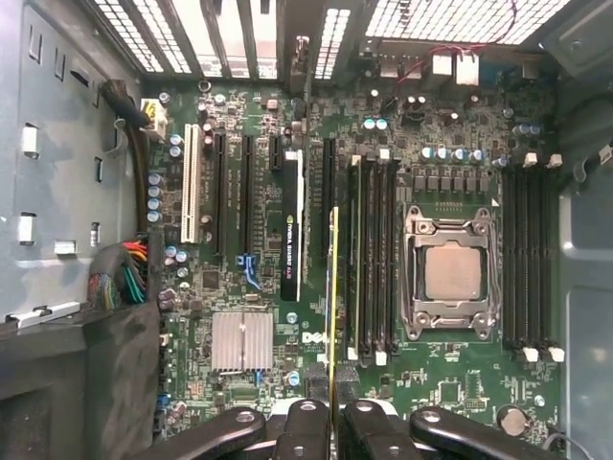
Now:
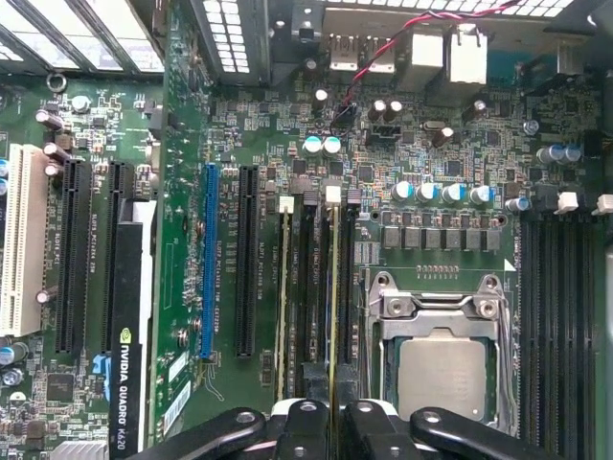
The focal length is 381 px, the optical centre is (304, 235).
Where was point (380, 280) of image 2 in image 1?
[412, 211]
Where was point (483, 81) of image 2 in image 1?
[476, 84]
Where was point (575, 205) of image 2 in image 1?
[535, 161]
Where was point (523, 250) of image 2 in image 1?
[504, 192]
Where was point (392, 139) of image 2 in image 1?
[419, 121]
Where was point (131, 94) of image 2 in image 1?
[251, 93]
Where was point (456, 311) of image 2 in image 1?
[461, 230]
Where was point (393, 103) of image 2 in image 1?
[419, 98]
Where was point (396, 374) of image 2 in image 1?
[423, 269]
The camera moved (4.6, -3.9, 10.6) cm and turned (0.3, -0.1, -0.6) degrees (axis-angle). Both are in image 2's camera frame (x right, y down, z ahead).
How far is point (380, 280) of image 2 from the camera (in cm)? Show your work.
Match in image 1: (412, 211)
Lens distortion: small
Without the rotation = (412, 211) rotated by (-0.3, 0.1, 0.6) degrees = (413, 214)
Disparity in y = 214 - 280 = -66 px
Pixels from centre = 214 - 235 = -21 px
Depth = (focal length * move down - pixels from centre * move ahead) / disparity = (381 * (-3.9) - (-21) * 10.6) / (-66) = (-1485.9 - (-222.6)) / (-66) = -1263.3 / (-66) = 19.1 cm
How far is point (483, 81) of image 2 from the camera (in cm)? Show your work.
Match in image 1: (476, 84)
Lens distortion: small
Without the rotation = (476, 84) rotated by (-0.3, 0.1, 0.6) degrees = (478, 88)
Disparity in y = 88 - 81 = 7 px, too small to triangulate
Estimated depth ≈ 16.8 cm
